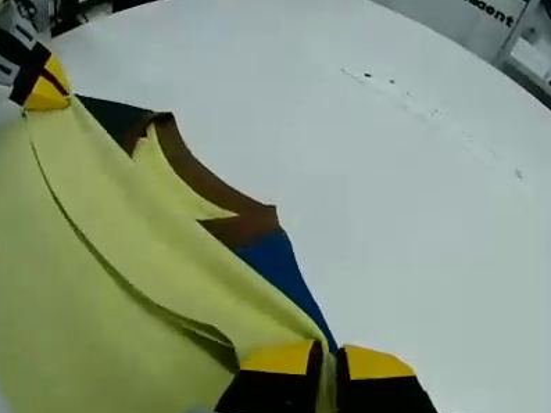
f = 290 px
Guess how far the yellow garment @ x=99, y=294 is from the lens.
12.8 cm.

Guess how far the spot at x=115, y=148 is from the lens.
18.5 cm.

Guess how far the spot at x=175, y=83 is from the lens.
26.1 cm.

